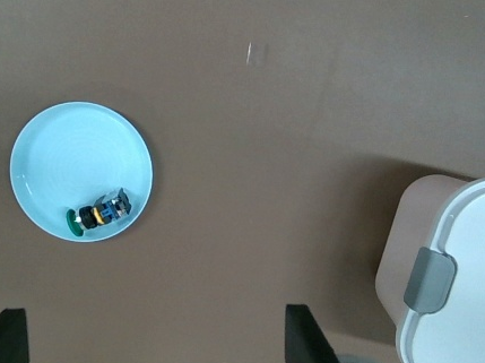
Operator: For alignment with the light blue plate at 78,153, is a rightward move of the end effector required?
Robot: No
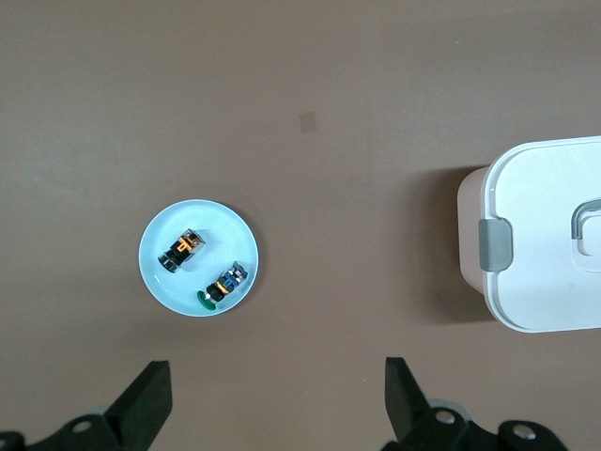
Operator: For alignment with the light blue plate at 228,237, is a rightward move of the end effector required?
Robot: No
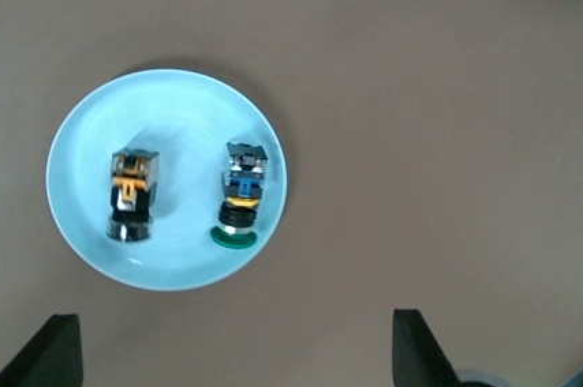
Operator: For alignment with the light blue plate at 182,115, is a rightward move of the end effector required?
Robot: No
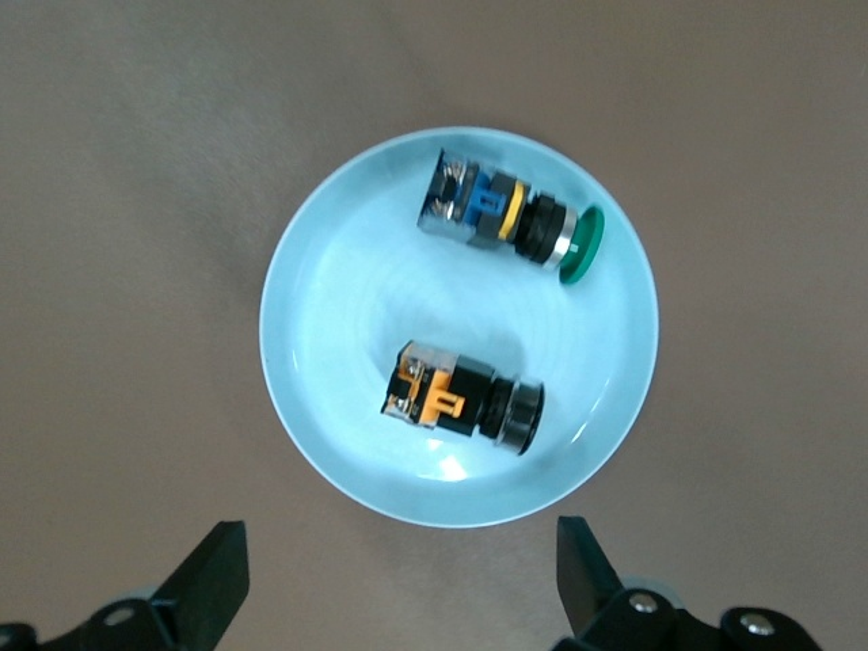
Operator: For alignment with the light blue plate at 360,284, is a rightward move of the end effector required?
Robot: No
